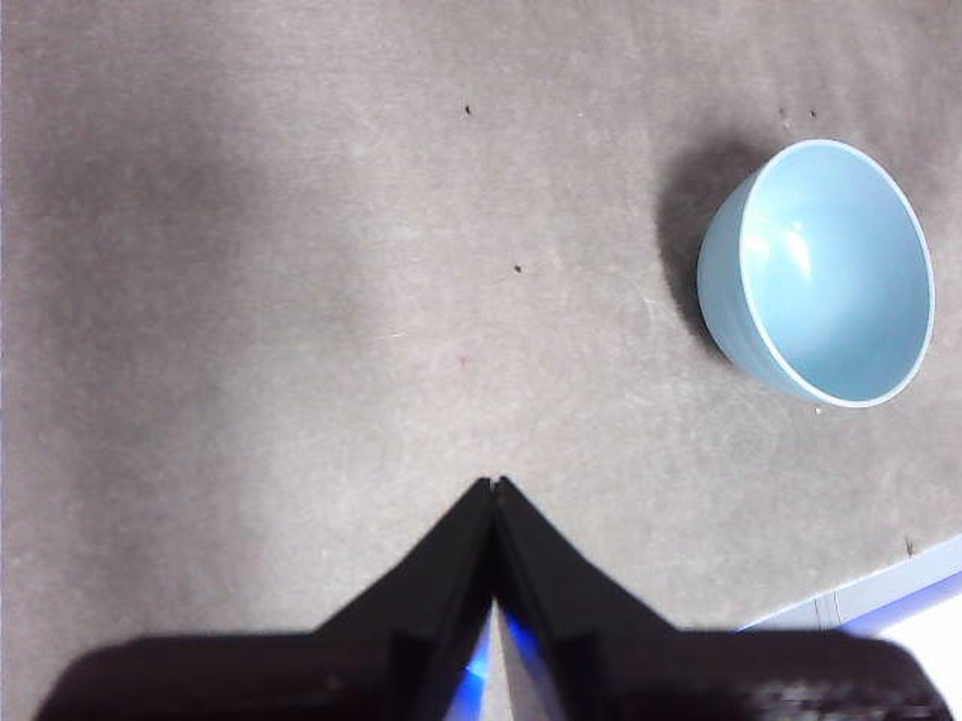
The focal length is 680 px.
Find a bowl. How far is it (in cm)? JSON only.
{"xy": [819, 271], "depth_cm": 36.1}
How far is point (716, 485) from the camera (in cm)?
33.3
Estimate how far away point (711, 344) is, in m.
0.34
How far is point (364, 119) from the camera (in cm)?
28.3
